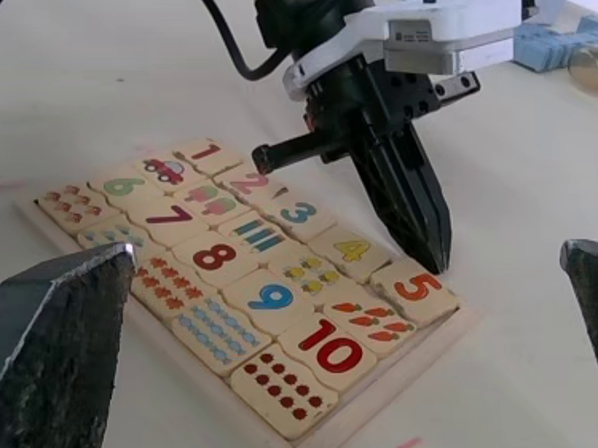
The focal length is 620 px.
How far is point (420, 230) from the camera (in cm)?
29.9
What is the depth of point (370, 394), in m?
0.243
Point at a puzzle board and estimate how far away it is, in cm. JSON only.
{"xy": [291, 318], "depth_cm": 26.9}
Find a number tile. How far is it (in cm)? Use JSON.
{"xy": [413, 290], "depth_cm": 29.1}
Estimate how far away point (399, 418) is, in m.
0.237
